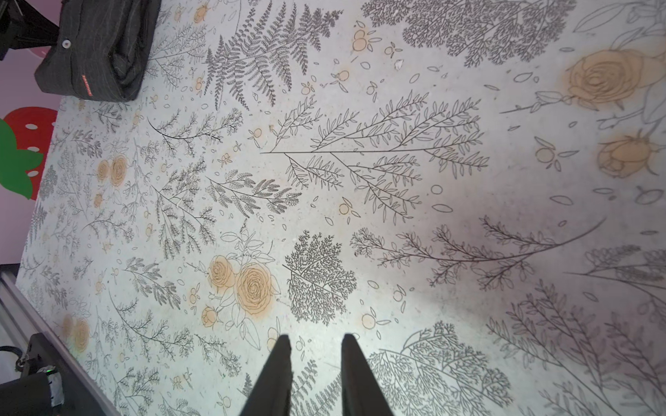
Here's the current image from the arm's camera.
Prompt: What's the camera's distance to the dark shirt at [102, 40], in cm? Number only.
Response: 30

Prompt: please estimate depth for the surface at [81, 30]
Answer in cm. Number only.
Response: 32

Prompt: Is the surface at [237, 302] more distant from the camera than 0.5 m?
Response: No.

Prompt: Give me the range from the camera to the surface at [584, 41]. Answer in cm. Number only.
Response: 15

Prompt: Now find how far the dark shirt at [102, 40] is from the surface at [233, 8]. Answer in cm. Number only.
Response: 18

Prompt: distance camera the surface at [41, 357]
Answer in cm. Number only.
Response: 34

